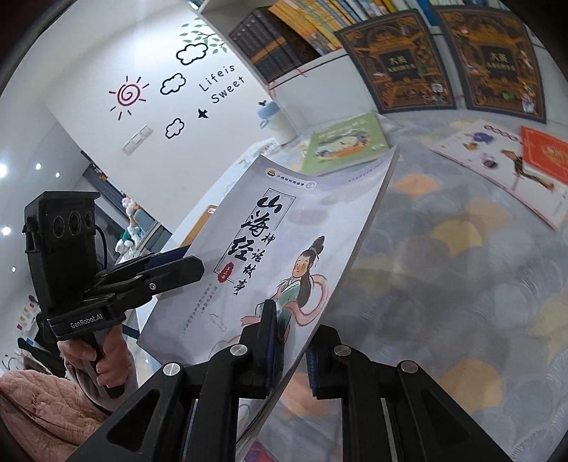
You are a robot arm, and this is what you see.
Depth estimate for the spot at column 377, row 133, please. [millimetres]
343 mm from the camera.

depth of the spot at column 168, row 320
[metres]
Depth: 0.163 m.

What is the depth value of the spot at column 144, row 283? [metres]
0.126 m.

